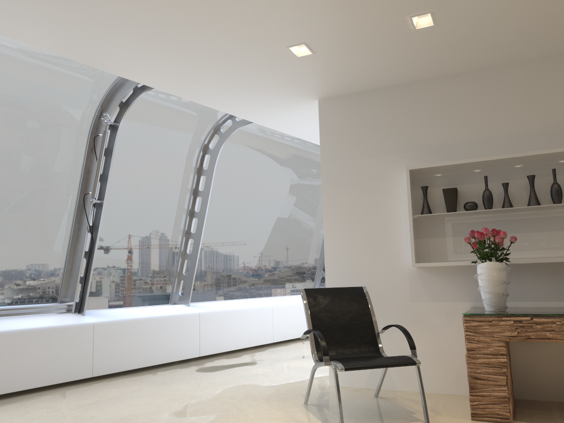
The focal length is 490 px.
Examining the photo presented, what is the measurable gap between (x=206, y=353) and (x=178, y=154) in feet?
8.82

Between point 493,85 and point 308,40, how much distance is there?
1806 mm

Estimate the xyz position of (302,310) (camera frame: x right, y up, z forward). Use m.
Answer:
(0.35, -1.69, 8.34)

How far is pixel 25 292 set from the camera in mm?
5243

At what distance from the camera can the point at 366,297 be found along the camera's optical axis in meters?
4.36

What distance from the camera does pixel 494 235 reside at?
12.7ft

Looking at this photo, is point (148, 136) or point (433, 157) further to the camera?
point (148, 136)

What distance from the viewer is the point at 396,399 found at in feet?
13.7

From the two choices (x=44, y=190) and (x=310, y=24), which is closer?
(x=310, y=24)

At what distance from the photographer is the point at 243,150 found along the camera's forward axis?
726 cm

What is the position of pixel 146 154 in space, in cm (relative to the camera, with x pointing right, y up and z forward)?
(-169, 71, 609)

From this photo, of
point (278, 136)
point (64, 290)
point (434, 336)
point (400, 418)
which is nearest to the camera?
point (400, 418)

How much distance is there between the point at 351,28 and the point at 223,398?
330cm

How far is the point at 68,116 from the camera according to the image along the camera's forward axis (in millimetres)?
5233

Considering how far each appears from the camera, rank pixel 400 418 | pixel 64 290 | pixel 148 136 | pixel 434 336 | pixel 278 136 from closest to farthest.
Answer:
pixel 400 418 < pixel 434 336 < pixel 64 290 < pixel 148 136 < pixel 278 136

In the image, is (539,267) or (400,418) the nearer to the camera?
(400,418)

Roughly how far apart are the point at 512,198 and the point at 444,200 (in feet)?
1.80

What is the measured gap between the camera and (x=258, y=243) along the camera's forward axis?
26.3 feet

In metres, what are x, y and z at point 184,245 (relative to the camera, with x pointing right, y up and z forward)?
(-1.35, -0.47, 6.79)

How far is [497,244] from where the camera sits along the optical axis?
3767mm

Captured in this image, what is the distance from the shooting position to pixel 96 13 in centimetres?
338

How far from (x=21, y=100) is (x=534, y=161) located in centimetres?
479

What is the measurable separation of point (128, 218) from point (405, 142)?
3461 millimetres
